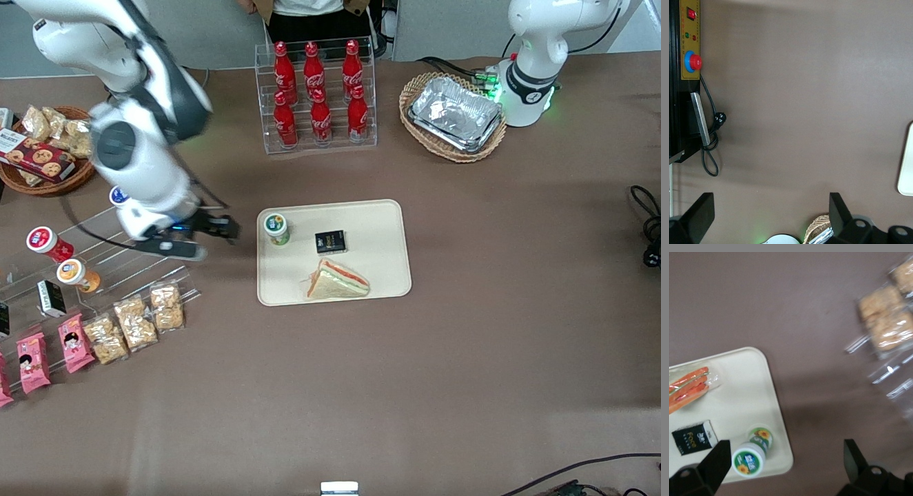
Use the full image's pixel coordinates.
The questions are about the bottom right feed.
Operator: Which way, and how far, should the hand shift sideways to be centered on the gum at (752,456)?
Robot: Left 6.8 cm.
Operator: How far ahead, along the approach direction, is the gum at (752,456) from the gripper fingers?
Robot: Approximately 14.0 cm.
